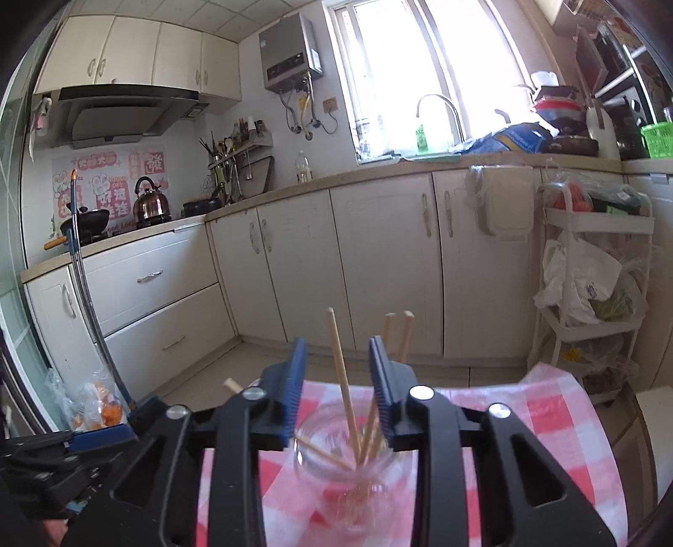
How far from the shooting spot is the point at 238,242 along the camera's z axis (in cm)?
117.7

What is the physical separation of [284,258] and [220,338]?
63.5 centimetres

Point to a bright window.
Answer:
[404, 72]

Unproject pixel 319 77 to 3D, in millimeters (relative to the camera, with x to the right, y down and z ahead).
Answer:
(-114, -1253, 1220)

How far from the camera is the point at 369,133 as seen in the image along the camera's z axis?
1.33 m

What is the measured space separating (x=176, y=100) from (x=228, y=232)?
0.90 meters

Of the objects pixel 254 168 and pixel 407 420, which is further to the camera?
pixel 254 168

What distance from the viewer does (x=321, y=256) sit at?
39.51 inches

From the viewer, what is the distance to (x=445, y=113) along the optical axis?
43.09 inches

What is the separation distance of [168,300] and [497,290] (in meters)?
1.35

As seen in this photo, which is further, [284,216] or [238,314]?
[238,314]

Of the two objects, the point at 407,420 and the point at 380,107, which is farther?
the point at 380,107

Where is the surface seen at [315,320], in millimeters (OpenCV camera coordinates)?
(-102, 171, 1132)

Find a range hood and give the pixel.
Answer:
[118,112]

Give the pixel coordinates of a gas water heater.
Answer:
(290, 53)

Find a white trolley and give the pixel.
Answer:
[608, 223]

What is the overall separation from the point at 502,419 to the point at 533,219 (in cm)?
69.3

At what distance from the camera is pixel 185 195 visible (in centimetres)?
158.2

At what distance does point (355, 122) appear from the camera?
4.297ft

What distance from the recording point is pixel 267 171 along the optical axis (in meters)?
1.51

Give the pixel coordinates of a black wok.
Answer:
(86, 222)

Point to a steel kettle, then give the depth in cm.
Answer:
(150,201), 112.4 cm

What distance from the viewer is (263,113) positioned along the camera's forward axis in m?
1.45
